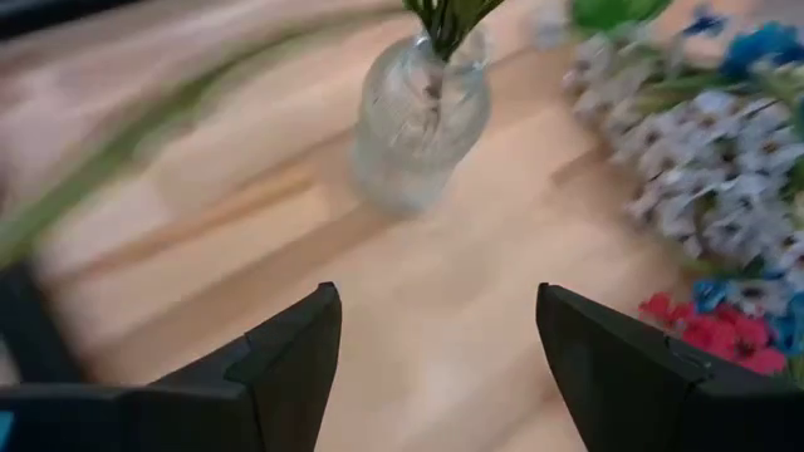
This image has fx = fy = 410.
For the fingers to point right at the blue flower located at (771, 42), the wrist-cam view says move up.
Ignoring sideways offset, the blue flower located at (771, 42) is ahead of the fingertips along the gripper's axis by 23.5 cm.
